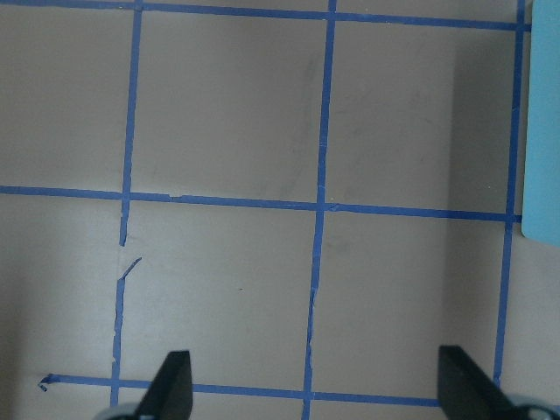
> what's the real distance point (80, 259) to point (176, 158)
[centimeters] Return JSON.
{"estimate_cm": 17.9}
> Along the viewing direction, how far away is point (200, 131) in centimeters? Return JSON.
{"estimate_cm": 51.2}
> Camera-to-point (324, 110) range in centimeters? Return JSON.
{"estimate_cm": 51.1}
